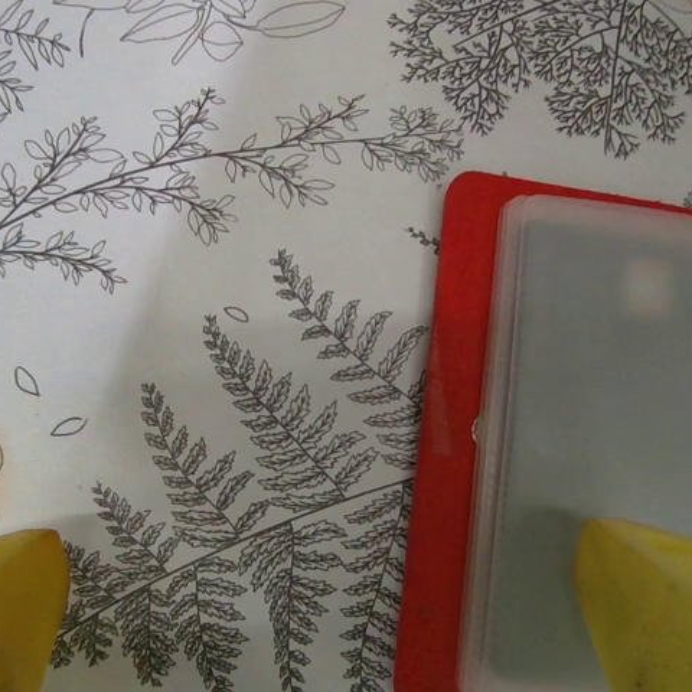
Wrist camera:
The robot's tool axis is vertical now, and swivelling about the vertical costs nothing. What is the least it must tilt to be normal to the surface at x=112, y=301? 0 degrees.
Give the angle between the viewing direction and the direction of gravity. 13 degrees.
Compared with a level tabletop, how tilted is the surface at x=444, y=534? 10 degrees.
